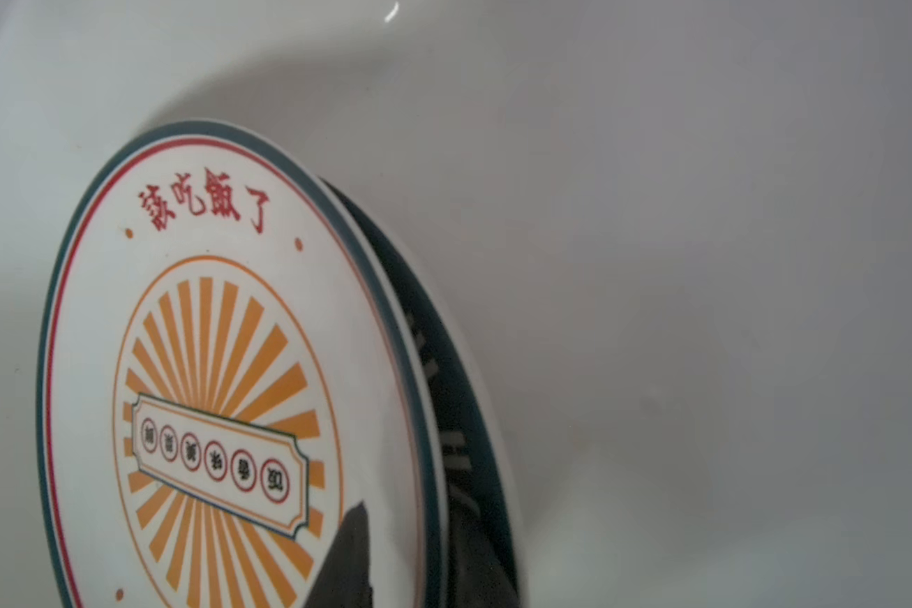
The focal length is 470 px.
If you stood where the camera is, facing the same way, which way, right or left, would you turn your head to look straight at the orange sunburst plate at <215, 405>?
left
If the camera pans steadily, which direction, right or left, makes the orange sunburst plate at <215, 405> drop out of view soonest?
right
